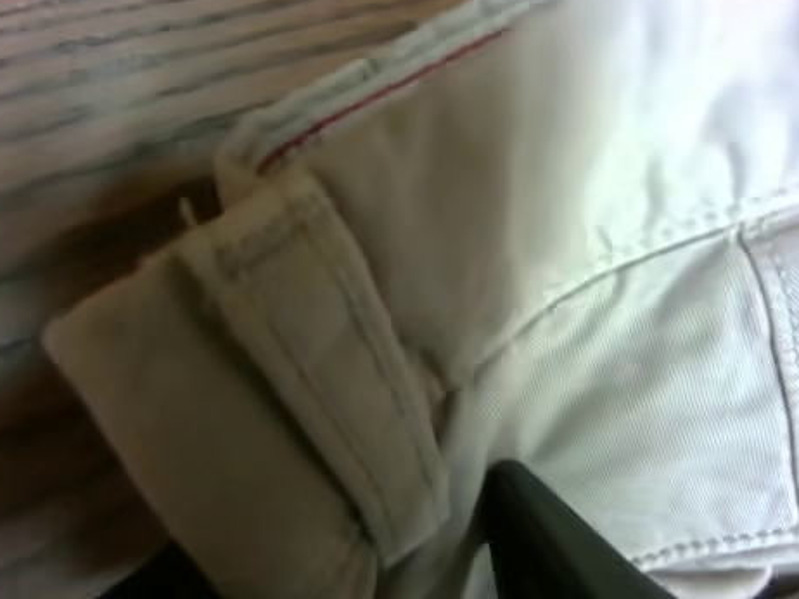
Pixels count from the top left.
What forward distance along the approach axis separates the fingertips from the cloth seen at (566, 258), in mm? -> 23mm forward.
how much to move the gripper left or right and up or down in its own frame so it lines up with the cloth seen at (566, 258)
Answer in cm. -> The gripper should go 3.3cm right and 3.3cm up.
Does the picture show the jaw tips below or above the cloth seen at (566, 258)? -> In the picture, the jaw tips are below the cloth seen at (566, 258).
